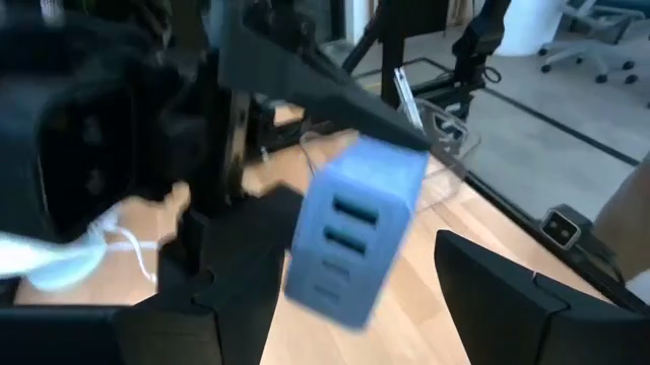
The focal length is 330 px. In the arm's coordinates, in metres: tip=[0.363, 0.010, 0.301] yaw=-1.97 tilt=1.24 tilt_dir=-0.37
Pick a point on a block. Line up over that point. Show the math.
Block: at (354, 233)
Where the gripper would land: (358, 243)
Gap right in the picture ~ -0.001 m
Gap up in the picture ~ -0.016 m, after correcting for the viewing angle (in raw pixels, the point is above the landing spot)
Picture right, in the arm's axes = (cos(yaw), sin(yaw)) = (cos(-1.97), sin(-1.97)) = (-0.389, -0.921)
Picture up, in the arm's axes = (-sin(yaw), cos(yaw)) = (0.921, -0.389)
Move = gap right * picture right + gap up * picture up = -0.001 * (-0.389, -0.921) + (-0.016) * (0.921, -0.389) = (-0.014, 0.007) m
Goal = tip + move = (0.363, 0.010) + (-0.014, 0.007) = (0.349, 0.017) m
Length of the move = sqrt((-0.014)**2 + 0.007**2) = 0.016 m
Already lined up (within 0.02 m)? 0.016 < 0.02, so yes
